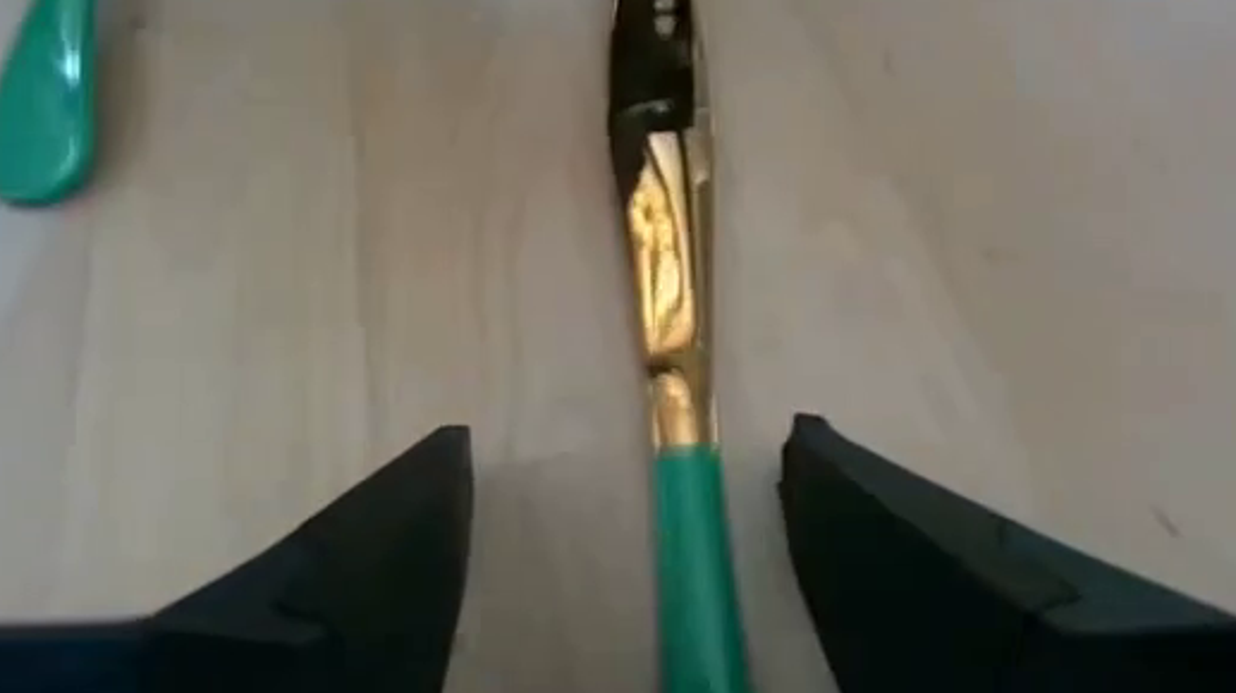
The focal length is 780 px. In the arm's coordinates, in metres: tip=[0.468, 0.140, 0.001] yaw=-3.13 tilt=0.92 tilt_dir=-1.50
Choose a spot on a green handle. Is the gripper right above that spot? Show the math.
Green handle: at (694, 600)
Going straight down, the gripper lands at: (631, 471)
Error right in the picture ≈ 0.007 m
Error up in the picture ≈ -0.018 m
Picture right, in the arm's axes = (cos(yaw), sin(yaw)) = (cos(-3.13), sin(-3.13)) = (-1.000, -0.012)
Picture up, in the arm's axes = (-sin(yaw), cos(yaw)) = (0.012, -1.000)
Move = error right * picture right + error up * picture up = 0.007 * (-1.000, -0.012) + (-0.018) * (0.012, -1.000) = (-0.007, 0.018) m
Target = tip + move = (0.468, 0.140) + (-0.007, 0.018) = (0.461, 0.158) m
Length of the move = sqrt((-0.007)^2 + 0.018^2) = 0.019 m
Lined up (within 0.02 m)? 0.019 < 0.02, so yes
